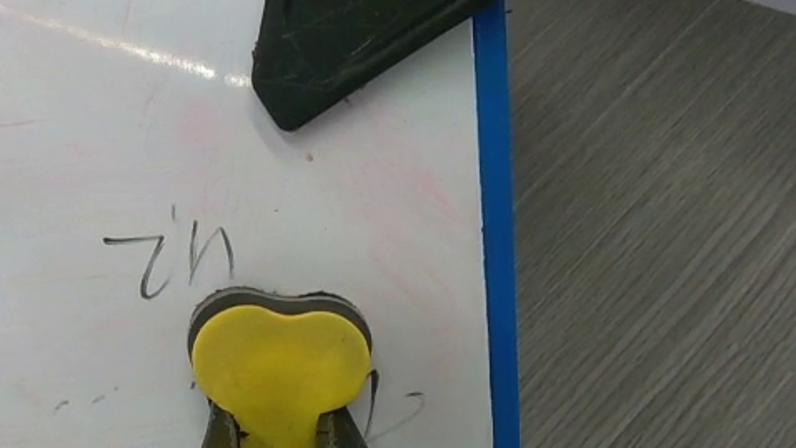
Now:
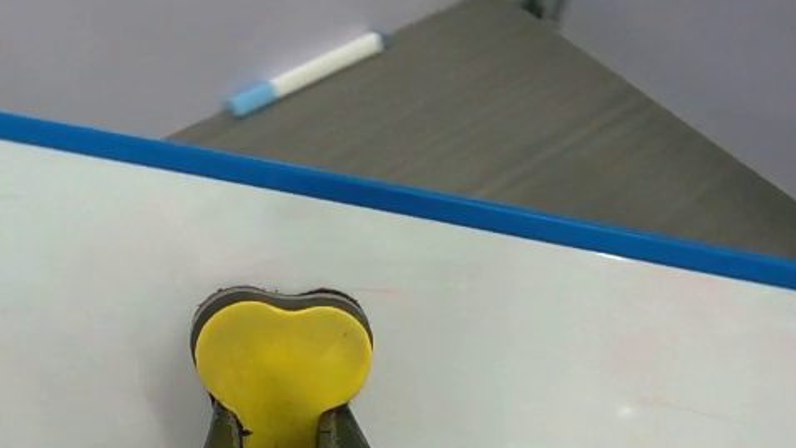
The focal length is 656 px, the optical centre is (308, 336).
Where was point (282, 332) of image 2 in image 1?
moved
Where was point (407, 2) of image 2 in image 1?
out of view
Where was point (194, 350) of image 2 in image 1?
moved
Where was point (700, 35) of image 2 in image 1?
out of view
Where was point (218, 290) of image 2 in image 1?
moved
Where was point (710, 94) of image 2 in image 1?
out of view
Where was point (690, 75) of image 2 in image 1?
out of view
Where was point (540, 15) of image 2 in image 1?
out of view
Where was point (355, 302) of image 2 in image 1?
moved
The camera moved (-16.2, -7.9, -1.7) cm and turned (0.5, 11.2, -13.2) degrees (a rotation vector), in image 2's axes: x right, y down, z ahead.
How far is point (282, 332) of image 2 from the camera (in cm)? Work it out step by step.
Same point in image 1: it moved, so can't triangulate
Depth by eye ~ 12.8 cm
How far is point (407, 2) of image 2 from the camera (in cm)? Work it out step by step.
Same point in image 1: out of view, so can't triangulate
Depth by eye ~ 44.9 cm
